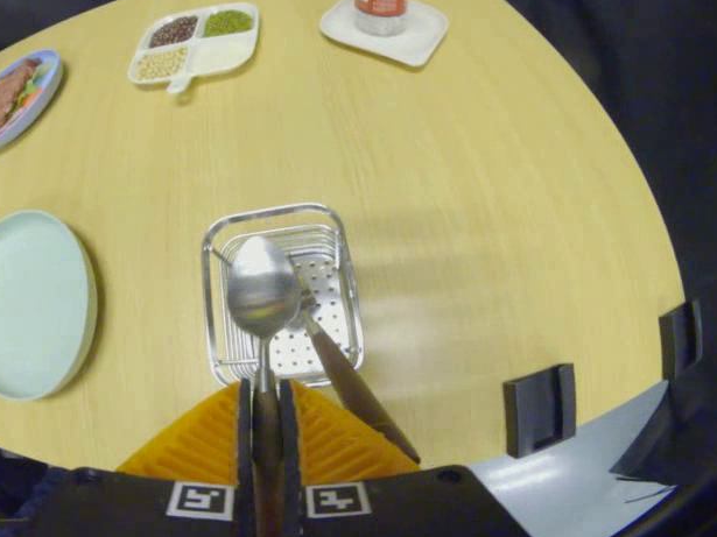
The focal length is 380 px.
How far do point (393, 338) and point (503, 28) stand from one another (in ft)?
1.551

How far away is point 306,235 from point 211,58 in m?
0.261

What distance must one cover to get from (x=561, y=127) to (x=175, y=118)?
412 mm

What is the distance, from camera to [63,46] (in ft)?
1.202

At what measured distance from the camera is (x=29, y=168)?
0.301 m

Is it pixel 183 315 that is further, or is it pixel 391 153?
pixel 391 153

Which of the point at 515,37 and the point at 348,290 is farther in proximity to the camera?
the point at 515,37

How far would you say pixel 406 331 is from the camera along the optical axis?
27.2cm

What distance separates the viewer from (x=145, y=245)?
28.2cm

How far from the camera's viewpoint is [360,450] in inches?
3.93

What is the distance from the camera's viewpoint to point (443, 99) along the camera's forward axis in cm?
33.6

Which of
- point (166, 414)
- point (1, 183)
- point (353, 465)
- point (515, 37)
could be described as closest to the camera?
point (353, 465)

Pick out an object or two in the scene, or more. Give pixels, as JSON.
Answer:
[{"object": "wire cutlery holder", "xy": [327, 297]}]

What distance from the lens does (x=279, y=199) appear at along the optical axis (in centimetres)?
29.8

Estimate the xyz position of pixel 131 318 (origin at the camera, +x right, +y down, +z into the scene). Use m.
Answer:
(-0.180, 0.053, 0.263)

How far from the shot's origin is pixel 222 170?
30.5cm

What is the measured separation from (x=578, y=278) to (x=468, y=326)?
4.58 inches

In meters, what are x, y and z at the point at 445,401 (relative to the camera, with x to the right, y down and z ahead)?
(0.069, 0.113, 0.257)
